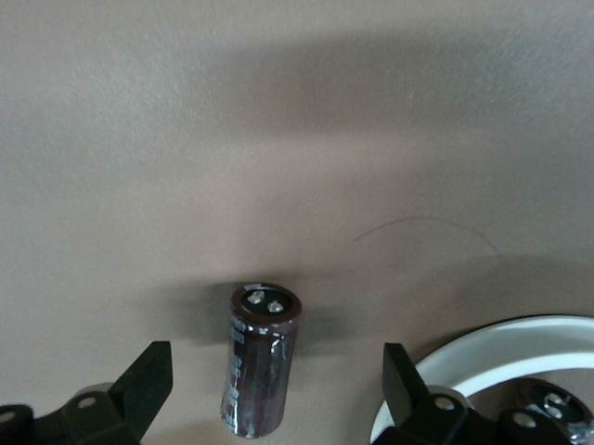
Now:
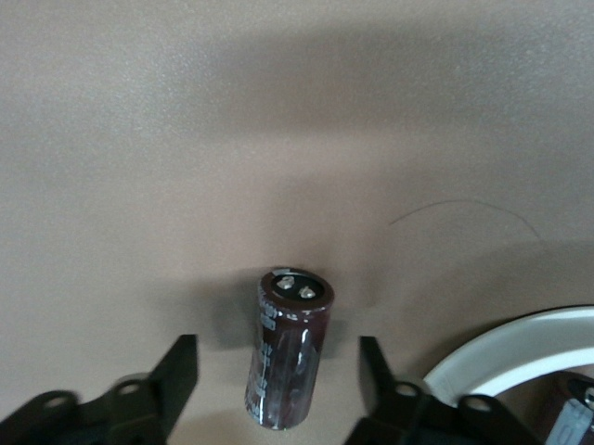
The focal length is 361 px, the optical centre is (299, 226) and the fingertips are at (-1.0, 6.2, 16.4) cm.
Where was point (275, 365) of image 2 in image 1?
[245, 376]
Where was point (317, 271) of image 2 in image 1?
[287, 284]
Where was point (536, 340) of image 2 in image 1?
[498, 349]
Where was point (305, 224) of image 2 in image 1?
[275, 240]
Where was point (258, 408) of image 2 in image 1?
[232, 417]
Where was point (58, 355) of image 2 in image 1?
[47, 356]
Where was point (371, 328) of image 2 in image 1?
[342, 338]
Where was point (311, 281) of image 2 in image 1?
[280, 295]
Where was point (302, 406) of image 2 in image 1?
[274, 415]
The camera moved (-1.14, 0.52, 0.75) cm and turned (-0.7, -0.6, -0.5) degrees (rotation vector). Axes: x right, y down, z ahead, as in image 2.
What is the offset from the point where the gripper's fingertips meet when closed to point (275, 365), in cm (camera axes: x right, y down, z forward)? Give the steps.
In image 1: (245, 376)
Lens distortion: small
With the camera's turn undone = (245, 376) rotated by (0.7, 0.6, 0.5) degrees = (248, 370)
Disparity in x = 248 - 275 = -27 px
Pixels from centre = 248 - 299 = -51 px
Depth = (focal length × move right - pixels from centre × move ahead) / disparity = (361 × (-1.14) - (-51) × 0.75) / (-27) = (-411.54 - (-38.25)) / (-27) = -373.29 / (-27) = 13.8 cm
Right of the camera = (x - centre x) × depth / focal length = (275 - 299) × 13.8 / 361 = -0.9 cm
Down from the camera = (y - centre y) × depth / focal length = (365 - 226) × 13.8 / 361 = 5.3 cm
From the fingertips = (right, down, depth) - fingertips = (-0.9, 5.3, 13.8) - (-1.0, 6.2, 16.4) = (0.1, -0.9, -2.6) cm
Would closing now pinch that exact spot? maybe
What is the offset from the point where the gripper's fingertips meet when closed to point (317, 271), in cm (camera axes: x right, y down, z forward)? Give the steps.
In image 1: (287, 284)
Lens distortion: small
With the camera's turn undone = (287, 284) rotated by (0.7, 0.6, 0.5) degrees = (290, 279)
Disparity in x = 290 - 317 = -27 px
Pixels from centre = 290 - 299 = -9 px
Depth = (focal length × move right - pixels from centre × move ahead) / disparity = (361 × (-1.14) - (-9) × 0.75) / (-27) = (-411.54 - (-6.75)) / (-27) = -404.79 / (-27) = 15.0 cm
Right of the camera = (x - centre x) × depth / focal length = (317 - 299) × 15.0 / 361 = 0.7 cm
Down from the camera = (y - centre y) × depth / focal length = (271 - 226) × 15.0 / 361 = 1.9 cm
From the fingertips = (right, down, depth) - fingertips = (0.7, 1.9, 15.0) - (-1.0, 6.2, 16.4) = (1.7, -4.3, -1.4) cm
Would closing now pinch that exact spot? no
